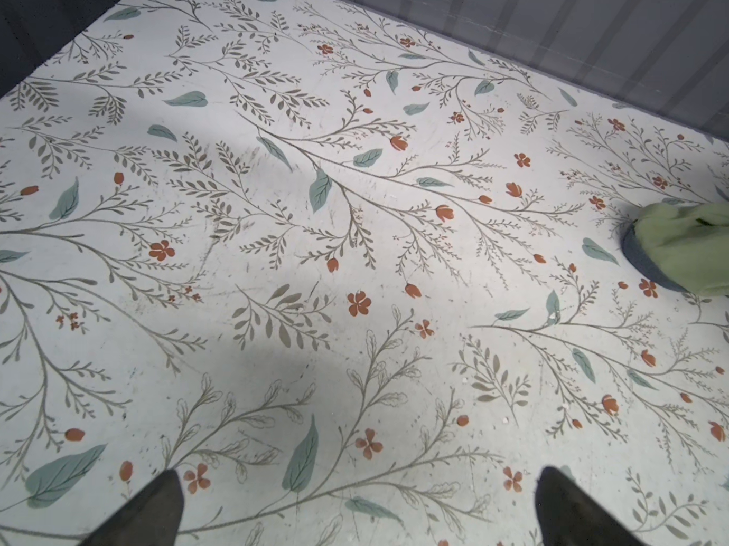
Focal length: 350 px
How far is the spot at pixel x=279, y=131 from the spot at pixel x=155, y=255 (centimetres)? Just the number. 13.5
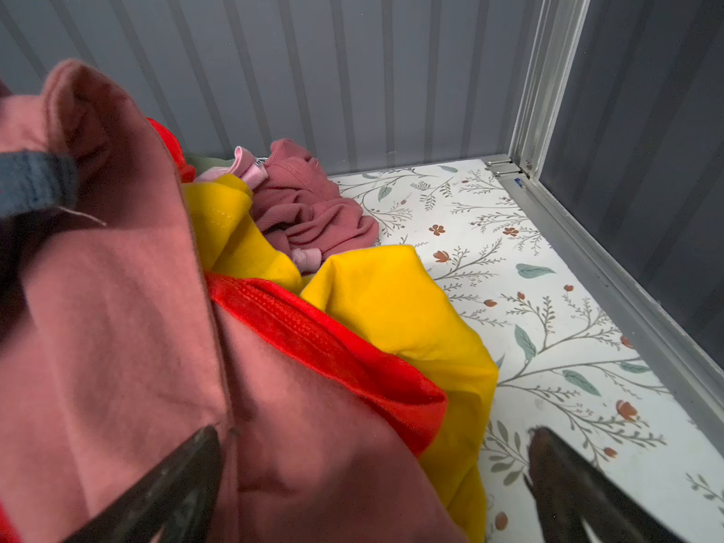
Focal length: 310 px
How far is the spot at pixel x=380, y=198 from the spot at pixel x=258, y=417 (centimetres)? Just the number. 30.6
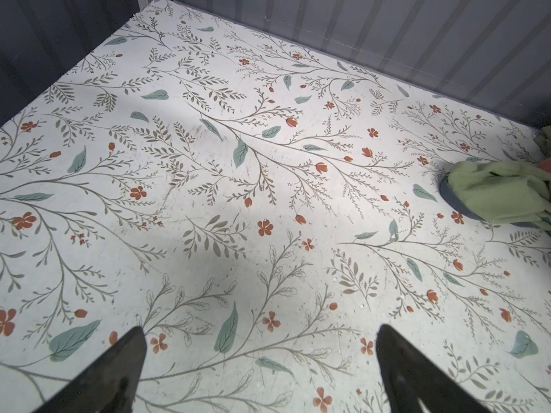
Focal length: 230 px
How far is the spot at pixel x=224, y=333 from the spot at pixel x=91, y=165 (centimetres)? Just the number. 19.9
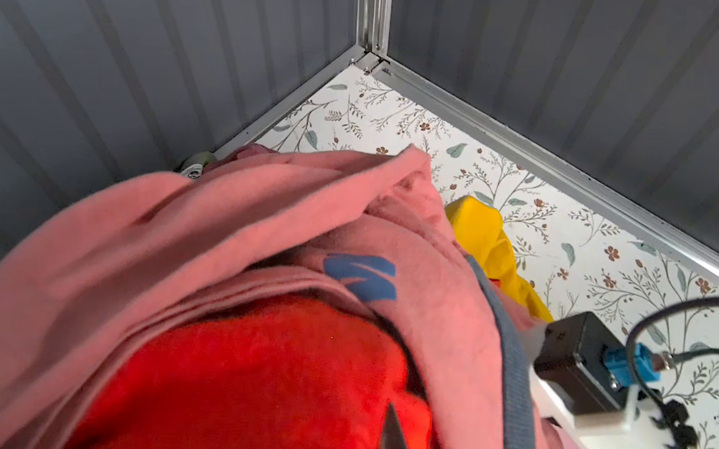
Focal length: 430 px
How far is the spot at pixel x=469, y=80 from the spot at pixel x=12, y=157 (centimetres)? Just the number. 55.8
